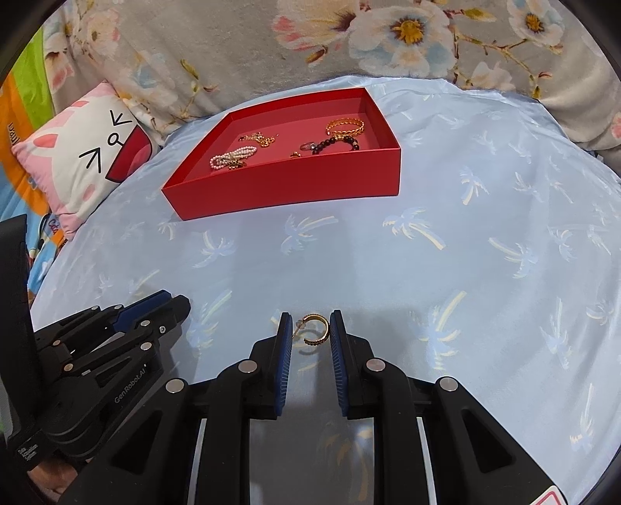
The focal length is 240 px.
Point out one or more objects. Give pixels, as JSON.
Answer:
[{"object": "grey blanket", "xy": [241, 51]}, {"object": "pink-and-white cartoon-face cushion", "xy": [81, 163]}]

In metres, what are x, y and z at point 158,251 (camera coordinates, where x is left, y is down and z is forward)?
(0.169, -0.011, 0.226)

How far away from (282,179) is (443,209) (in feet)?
0.480

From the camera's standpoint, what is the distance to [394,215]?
194 millimetres

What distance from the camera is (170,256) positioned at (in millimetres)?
217

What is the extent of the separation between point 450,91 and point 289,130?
1.155 ft

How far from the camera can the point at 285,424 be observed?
11.1 cm

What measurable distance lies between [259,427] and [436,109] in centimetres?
45.3

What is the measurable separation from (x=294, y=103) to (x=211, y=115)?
294 millimetres

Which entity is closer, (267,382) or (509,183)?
(267,382)

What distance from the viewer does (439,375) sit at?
0.364 feet

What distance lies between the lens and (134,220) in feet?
0.945

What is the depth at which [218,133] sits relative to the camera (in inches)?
12.72

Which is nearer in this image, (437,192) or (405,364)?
(405,364)

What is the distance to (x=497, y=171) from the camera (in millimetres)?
204

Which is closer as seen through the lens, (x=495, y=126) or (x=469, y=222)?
(x=469, y=222)

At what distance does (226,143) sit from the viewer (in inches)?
13.66

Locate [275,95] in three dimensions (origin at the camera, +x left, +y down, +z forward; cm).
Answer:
(7.9, -36.0, 42.8)
